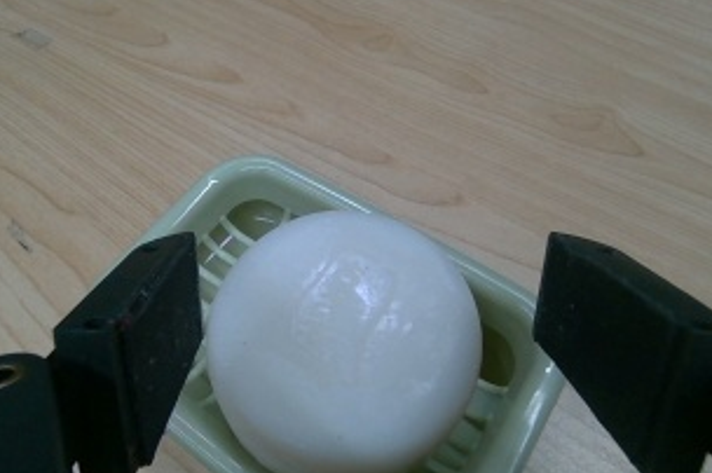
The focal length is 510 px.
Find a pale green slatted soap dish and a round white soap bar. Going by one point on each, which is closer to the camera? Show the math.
Pale green slatted soap dish: at (256, 193), depth ≈ 16.9 cm
Round white soap bar: at (343, 324), depth ≈ 11.6 cm
Compare the depths: 11.6 < 16.9
Closer to the camera: round white soap bar
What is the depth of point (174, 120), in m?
0.225
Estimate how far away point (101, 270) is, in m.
0.187
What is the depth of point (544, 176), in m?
0.197
